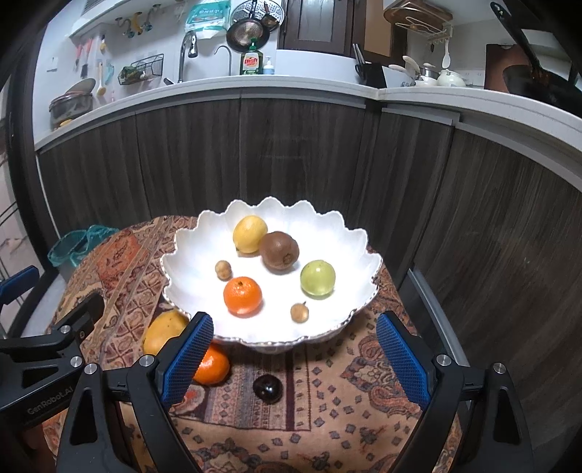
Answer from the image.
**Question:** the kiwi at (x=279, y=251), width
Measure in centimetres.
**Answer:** I'd put it at 6 centimetres.

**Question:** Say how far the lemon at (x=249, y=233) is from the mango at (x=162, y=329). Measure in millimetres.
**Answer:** My estimate is 189 millimetres.

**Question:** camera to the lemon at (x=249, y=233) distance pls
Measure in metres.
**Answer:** The lemon at (x=249, y=233) sits about 0.34 metres away.

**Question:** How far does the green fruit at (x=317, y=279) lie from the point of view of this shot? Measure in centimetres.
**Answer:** It's 28 centimetres away.

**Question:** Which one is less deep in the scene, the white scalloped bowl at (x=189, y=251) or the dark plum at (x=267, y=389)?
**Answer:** That would be the dark plum.

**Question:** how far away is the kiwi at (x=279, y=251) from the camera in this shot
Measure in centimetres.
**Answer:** 31 centimetres.

